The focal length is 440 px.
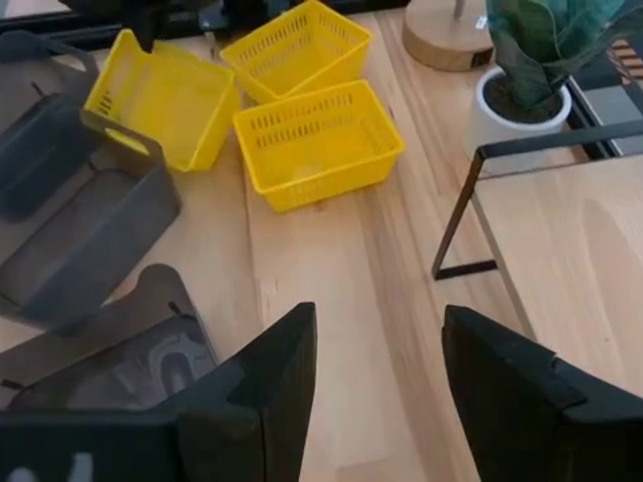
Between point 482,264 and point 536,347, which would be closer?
point 536,347

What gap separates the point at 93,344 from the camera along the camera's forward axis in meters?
0.393

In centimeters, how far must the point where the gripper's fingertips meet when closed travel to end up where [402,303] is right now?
30.8

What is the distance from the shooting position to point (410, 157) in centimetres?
49.6

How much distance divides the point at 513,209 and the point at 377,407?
198mm

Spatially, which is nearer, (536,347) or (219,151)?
(536,347)

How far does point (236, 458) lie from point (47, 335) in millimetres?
392

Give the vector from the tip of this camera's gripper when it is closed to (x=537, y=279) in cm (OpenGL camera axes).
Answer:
(11.3, -0.3, -14.4)

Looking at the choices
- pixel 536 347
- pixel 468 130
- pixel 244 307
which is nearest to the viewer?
pixel 536 347

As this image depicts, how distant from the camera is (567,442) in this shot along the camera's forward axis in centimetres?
5.7

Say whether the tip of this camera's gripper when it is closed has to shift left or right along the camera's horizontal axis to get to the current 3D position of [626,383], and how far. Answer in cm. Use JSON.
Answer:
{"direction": "right", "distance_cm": 14.5}

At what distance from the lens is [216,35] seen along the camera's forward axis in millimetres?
621

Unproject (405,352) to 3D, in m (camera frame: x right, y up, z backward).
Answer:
(0.075, -0.100, -0.384)

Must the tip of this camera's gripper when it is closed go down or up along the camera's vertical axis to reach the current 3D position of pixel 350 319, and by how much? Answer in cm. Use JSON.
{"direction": "down", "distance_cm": 5.3}

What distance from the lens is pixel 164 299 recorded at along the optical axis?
15.25 inches

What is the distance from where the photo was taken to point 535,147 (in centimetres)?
26.3

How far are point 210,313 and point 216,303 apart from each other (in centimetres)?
1.1

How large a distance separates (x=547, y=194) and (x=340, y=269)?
0.672 ft

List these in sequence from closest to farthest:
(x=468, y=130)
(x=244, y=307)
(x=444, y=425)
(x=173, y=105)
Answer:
(x=444, y=425) → (x=244, y=307) → (x=468, y=130) → (x=173, y=105)

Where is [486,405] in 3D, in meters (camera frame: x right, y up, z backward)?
(0.032, -0.031, -0.081)

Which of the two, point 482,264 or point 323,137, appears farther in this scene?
point 323,137

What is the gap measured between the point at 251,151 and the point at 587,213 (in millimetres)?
340

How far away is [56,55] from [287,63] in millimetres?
287

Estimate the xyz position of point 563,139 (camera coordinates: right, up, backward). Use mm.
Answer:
(150, 63, -263)

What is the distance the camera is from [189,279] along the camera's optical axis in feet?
1.416

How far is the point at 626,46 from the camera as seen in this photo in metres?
1.777

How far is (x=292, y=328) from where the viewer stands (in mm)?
90
